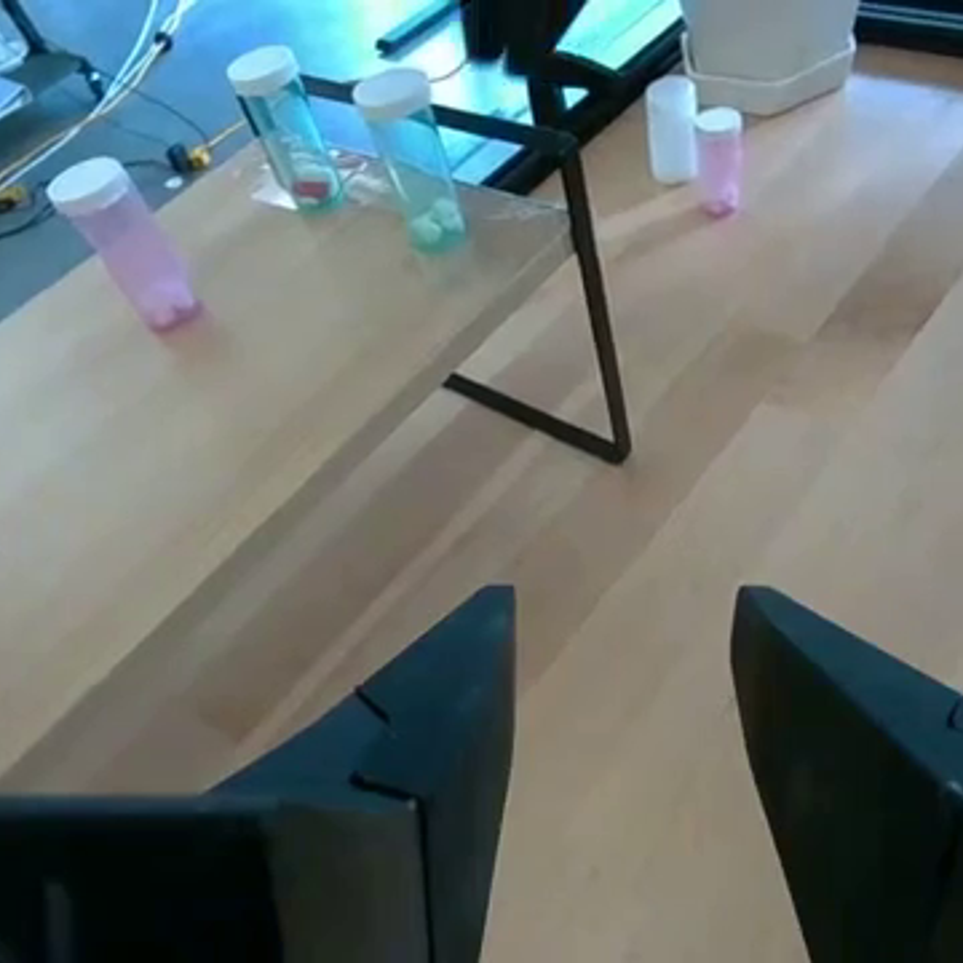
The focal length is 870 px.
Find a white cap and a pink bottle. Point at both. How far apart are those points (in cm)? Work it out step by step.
White cap: pixel (389, 94), depth ~ 30.4 cm
Pink bottle: pixel (92, 191), depth ~ 30.0 cm
Difference across the image ~ 10.9 cm
Depth difference = 30.4 - 30.0 = 0.4 cm
Distance = sqrt(difference across the image**2 + depth difference**2) = sqrt(10.9**2 + 0.4**2) = 10.9 cm
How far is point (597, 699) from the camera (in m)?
0.368
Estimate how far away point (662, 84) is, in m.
0.556
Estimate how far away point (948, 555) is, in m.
0.379
